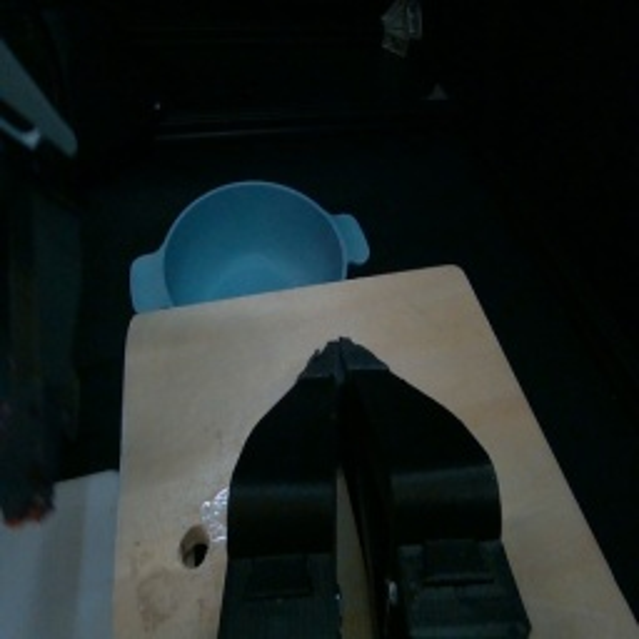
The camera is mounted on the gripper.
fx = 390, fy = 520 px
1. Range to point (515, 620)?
6 cm
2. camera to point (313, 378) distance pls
11 cm
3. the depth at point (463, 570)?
7 cm
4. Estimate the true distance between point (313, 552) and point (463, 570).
3 cm
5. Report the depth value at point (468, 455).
8 cm
